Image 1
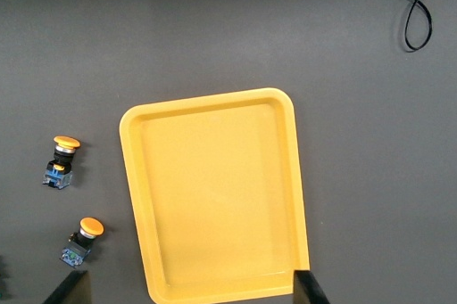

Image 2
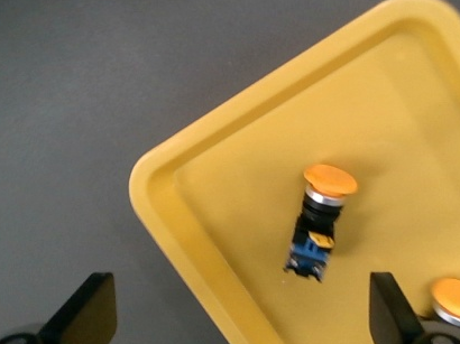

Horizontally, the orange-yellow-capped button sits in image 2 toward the right.
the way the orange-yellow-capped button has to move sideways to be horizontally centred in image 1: right.
